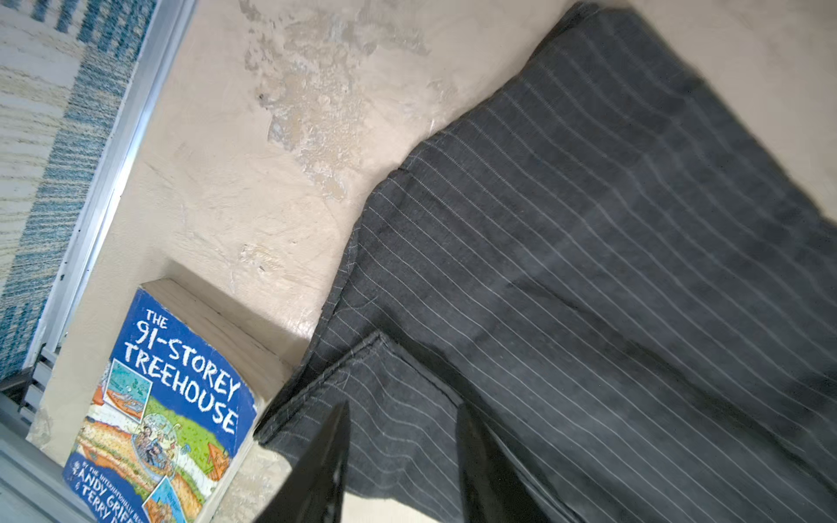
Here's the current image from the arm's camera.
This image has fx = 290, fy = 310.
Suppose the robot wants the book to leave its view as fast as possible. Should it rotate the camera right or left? right
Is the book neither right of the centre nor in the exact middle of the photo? yes
